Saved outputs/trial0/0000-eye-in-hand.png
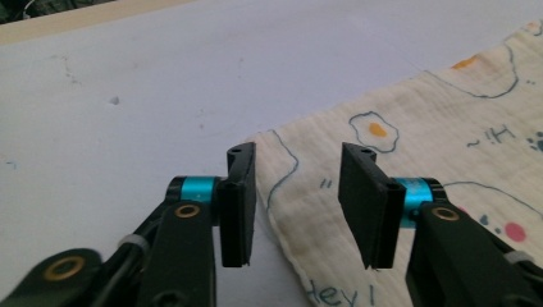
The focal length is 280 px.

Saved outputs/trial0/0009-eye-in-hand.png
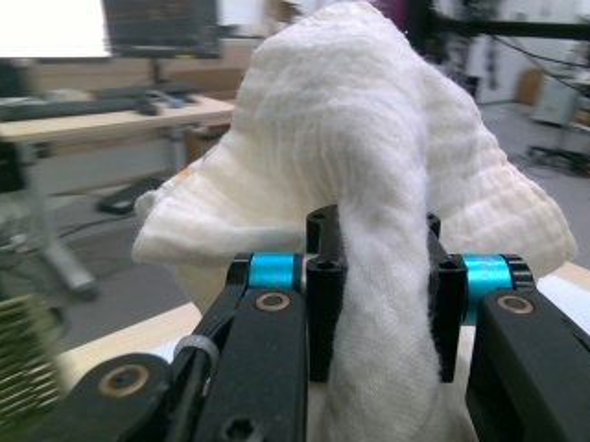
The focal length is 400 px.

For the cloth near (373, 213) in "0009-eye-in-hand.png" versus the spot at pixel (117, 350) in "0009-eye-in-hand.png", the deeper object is the spot at pixel (117, 350) in "0009-eye-in-hand.png".
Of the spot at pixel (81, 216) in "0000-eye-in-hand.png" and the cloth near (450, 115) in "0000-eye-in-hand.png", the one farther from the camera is the cloth near (450, 115) in "0000-eye-in-hand.png".
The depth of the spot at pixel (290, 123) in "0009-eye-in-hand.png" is 0.119 m.
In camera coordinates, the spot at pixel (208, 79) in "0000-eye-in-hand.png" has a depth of 0.180 m.
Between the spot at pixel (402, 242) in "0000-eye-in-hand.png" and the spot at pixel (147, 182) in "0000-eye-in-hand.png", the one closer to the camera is the spot at pixel (402, 242) in "0000-eye-in-hand.png".
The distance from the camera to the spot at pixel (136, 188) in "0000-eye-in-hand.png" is 0.135 m.
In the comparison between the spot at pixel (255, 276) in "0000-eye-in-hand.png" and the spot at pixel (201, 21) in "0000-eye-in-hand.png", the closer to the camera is the spot at pixel (255, 276) in "0000-eye-in-hand.png".
